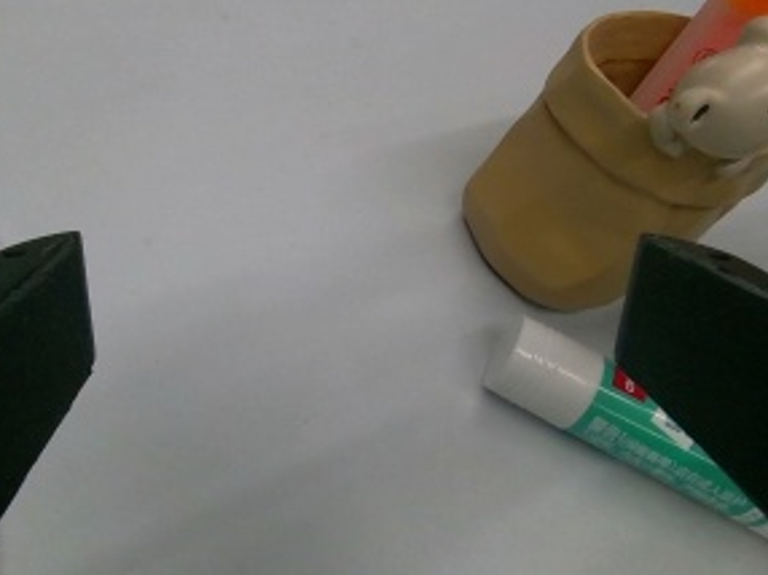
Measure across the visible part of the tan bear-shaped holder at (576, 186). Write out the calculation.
Physical size ≈ 6.4 cm
Edges: (534, 102), (702, 231)
Size in the image = sqrt((702 - 534)^2 + (231 - 102)^2) = 212 px
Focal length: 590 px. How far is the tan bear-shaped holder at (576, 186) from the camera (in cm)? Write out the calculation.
Distance = focal length * physical size / size in the image = 590 * 6.4 / 212 = 17.8 cm
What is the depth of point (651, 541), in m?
0.167
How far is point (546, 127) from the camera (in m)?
0.180
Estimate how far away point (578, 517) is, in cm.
16.7
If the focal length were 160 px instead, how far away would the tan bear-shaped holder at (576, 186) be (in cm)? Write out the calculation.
Distance = focal length * physical size / size in the image = 160 * 6.4 / 212 = 4.8 cm
